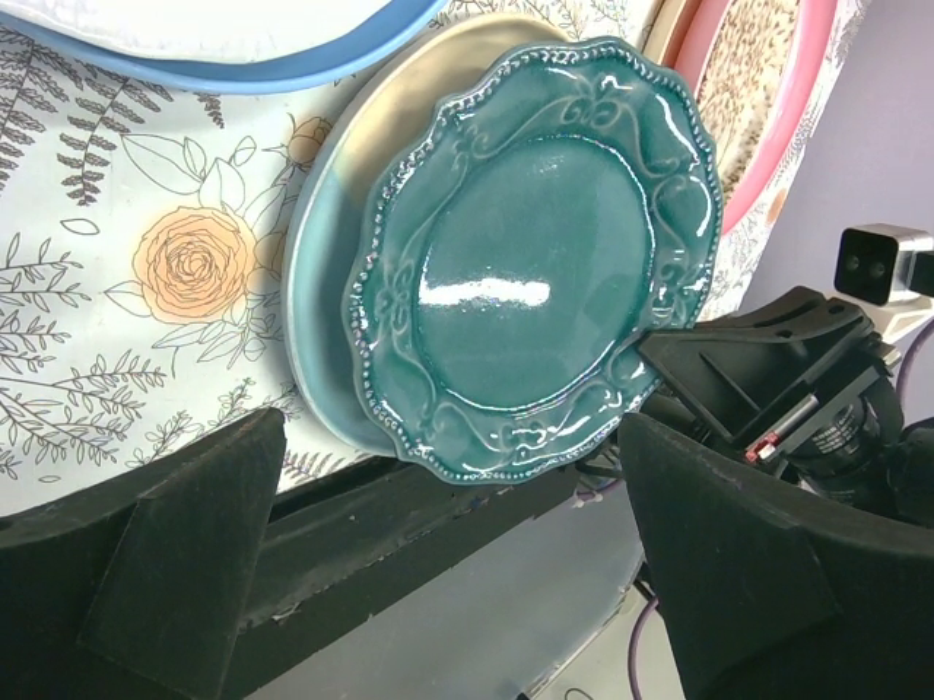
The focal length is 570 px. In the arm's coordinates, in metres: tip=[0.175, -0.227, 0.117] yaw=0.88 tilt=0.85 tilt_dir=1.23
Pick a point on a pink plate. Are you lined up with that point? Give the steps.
Pink plate: at (806, 57)
Going straight down, the gripper lands at: (248, 294)
Offset right in the image ≈ 0.410 m
Offset up in the image ≈ 0.043 m
Image right, in the arm's axes = (cos(yaw), sin(yaw)) = (cos(0.88), sin(0.88)) = (0.637, 0.771)
Image up, in the arm's axes = (-sin(yaw), cos(yaw)) = (-0.771, 0.637)
Move = offset right * image right + offset up * image up = 0.410 * (0.637, 0.771) + 0.043 * (-0.771, 0.637) = (0.228, 0.344) m
Target = tip + move = (0.175, -0.227) + (0.228, 0.344) = (0.403, 0.117) m
Length of the move = sqrt(0.228^2 + 0.344^2) = 0.413 m
Lined up (within 0.02 m)? 0.413 >= 0.02, so no
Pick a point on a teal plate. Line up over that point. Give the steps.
Teal plate: at (543, 232)
Going straight down, the gripper lands at: (248, 294)
Offset right in the image ≈ 0.125 m
Offset up in the image ≈ -0.004 m
Image right, in the arm's axes = (cos(yaw), sin(yaw)) = (cos(0.88), sin(0.88)) = (0.637, 0.771)
Image up, in the arm's axes = (-sin(yaw), cos(yaw)) = (-0.771, 0.637)
Move = offset right * image right + offset up * image up = 0.125 * (0.637, 0.771) + (-0.004) * (-0.771, 0.637) = (0.083, 0.094) m
Target = tip + move = (0.175, -0.227) + (0.083, 0.094) = (0.258, -0.133) m
Length of the move = sqrt(0.083^2 + 0.094^2) = 0.125 m
Lined up before moving (within 0.02 m)? 0.125 >= 0.02, so no
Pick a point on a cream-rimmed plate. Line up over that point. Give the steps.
Cream-rimmed plate: at (390, 113)
Going straight down, the gripper lands at: (248, 294)
Offset right in the image ≈ 0.061 m
Offset up in the image ≈ 0.055 m
Image right, in the arm's axes = (cos(yaw), sin(yaw)) = (cos(0.88), sin(0.88)) = (0.637, 0.771)
Image up, in the arm's axes = (-sin(yaw), cos(yaw)) = (-0.771, 0.637)
Move = offset right * image right + offset up * image up = 0.061 * (0.637, 0.771) + 0.055 * (-0.771, 0.637) = (-0.004, 0.082) m
Target = tip + move = (0.175, -0.227) + (-0.004, 0.082) = (0.171, -0.145) m
Length of the move = sqrt((-0.004)^2 + 0.082^2) = 0.082 m
Lined up before moving (within 0.02 m)? 0.082 >= 0.02, so no
